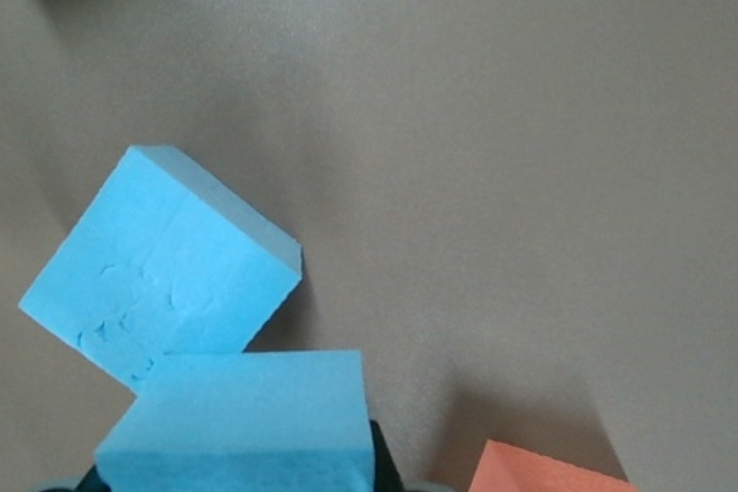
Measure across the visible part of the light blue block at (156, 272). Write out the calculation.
Real size ≈ 5.9 cm
Opposite edges: (82, 216), (247, 340)
Apparent size = sqrt((247 - 82)^2 + (340 - 216)^2) = 206 px
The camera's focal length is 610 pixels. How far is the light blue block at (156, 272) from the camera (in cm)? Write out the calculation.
Depth = focal length * real size / apparent size = 610 * 5.9 / 206 = 17.5 cm
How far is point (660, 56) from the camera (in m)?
0.218
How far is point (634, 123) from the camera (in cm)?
22.1
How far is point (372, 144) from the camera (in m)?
0.226
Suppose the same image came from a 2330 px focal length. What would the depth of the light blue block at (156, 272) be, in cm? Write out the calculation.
Depth = focal length * real size / apparent size = 2330 * 5.9 / 206 = 66.7 cm
